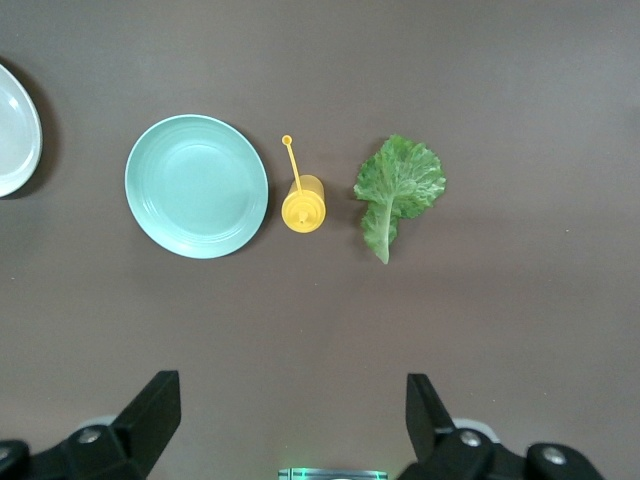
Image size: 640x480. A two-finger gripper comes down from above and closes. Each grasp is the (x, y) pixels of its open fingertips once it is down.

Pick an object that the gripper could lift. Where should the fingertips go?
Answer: [[271, 204], [336, 199]]

